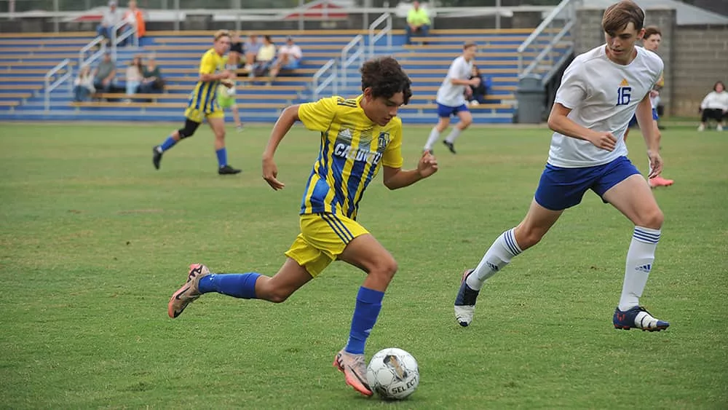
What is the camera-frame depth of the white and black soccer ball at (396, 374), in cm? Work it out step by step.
Edges: (366, 373), (419, 373)
Physical size across the line of sight ≈ 26.4 cm
Size in pixels = 419 - 366 = 53 px
Focal length ≈ 1020 px
Distance = focal length × physical size / size in pixels = 1020 × 26.4 / 53 = 508.1 cm
